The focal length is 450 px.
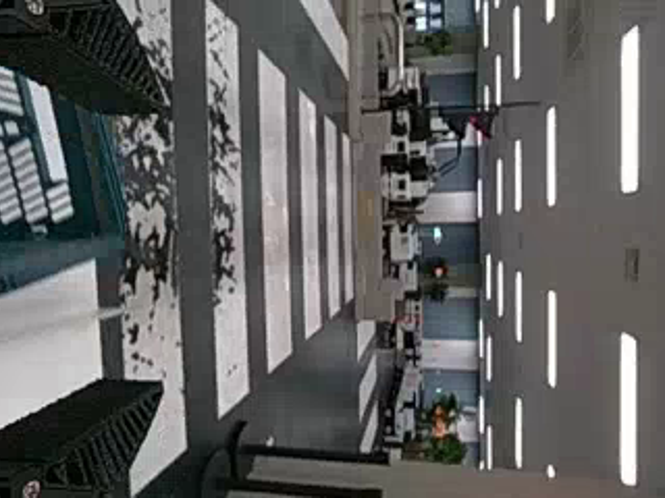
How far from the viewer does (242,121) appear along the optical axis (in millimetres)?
2781

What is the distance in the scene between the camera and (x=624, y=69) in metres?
3.592

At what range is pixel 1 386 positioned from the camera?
433 millimetres

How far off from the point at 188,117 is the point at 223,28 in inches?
28.45

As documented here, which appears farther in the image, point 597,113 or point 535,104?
point 535,104

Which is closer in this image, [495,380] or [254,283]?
[254,283]

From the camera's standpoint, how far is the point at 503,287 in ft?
31.863

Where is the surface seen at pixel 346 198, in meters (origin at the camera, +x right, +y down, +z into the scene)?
(0.180, -0.676, 5.989)

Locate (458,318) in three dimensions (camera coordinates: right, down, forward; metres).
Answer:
(3.986, 2.210, 14.293)

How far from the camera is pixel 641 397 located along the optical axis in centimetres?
343.2

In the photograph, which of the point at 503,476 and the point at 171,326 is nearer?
the point at 171,326

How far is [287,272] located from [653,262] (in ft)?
8.897

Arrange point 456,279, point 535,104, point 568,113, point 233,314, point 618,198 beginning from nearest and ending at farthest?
point 233,314, point 618,198, point 568,113, point 535,104, point 456,279

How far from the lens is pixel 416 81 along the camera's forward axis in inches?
353.45

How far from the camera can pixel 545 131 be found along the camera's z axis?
20.389ft

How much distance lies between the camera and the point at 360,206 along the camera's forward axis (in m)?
6.920

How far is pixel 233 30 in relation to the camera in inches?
105.56

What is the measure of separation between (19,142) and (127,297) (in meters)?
1.487

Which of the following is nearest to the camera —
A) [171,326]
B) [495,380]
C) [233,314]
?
[171,326]

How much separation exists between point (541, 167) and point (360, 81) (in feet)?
9.533

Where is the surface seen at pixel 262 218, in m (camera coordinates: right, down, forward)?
(-0.476, -0.207, 3.096)

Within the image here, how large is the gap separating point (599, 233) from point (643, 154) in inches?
43.00

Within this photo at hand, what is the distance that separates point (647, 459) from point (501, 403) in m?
6.742
